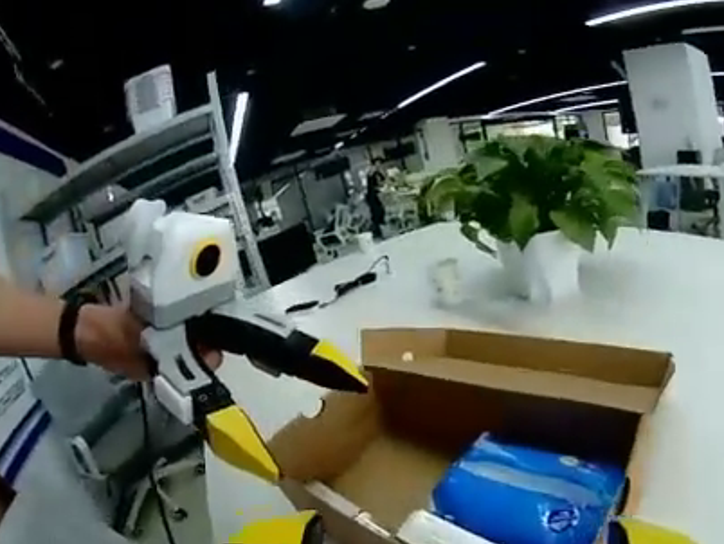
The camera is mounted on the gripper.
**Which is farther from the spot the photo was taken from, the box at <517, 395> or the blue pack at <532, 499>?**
the box

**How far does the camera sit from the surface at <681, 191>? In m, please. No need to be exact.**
3.0 meters

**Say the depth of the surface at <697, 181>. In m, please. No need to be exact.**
2.9 meters

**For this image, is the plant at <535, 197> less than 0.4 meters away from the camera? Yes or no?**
no

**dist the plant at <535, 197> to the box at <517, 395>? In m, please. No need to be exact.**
0.4 meters

